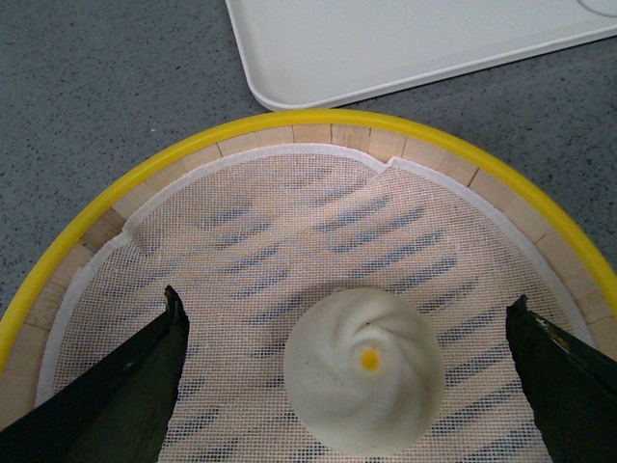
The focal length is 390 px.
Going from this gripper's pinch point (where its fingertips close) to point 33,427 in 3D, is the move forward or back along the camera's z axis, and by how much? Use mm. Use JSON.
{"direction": "back", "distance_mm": 42}

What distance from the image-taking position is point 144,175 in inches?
6.53

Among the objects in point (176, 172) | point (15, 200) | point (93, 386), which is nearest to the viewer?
point (93, 386)

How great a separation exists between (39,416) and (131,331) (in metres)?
0.110

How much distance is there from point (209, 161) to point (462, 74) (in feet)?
0.588

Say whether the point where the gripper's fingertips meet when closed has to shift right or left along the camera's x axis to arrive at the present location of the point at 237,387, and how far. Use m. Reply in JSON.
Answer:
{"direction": "left", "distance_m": 0.038}

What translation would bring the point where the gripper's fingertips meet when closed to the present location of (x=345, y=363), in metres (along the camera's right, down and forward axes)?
(0.003, 0.020, 0.023)

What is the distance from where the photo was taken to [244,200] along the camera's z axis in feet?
0.626

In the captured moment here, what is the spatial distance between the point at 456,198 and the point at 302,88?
0.136m

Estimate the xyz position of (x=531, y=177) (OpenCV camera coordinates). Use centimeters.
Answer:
(12.5, -3.3, 21.4)

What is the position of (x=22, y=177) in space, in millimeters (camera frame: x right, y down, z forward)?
(-188, -39, 250)

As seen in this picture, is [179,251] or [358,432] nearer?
[358,432]

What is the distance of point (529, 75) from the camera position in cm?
24.7

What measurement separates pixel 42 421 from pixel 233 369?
10.3cm

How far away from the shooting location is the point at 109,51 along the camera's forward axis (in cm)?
29.9

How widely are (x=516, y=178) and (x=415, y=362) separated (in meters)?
0.085

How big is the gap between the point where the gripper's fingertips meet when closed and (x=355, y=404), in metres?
0.038

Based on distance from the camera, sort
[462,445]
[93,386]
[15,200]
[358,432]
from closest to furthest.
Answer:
[93,386] < [358,432] < [462,445] < [15,200]

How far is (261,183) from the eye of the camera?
0.624ft

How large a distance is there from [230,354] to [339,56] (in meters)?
0.215

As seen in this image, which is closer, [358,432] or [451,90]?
[358,432]

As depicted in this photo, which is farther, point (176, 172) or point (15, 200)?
point (15, 200)

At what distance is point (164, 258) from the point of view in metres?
0.181

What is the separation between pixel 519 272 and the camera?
16.2 centimetres

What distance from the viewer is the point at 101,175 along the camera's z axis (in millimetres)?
245

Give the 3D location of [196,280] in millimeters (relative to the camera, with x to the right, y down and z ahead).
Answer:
(-52, 20, 178)

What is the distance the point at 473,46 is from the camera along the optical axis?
26.1 cm
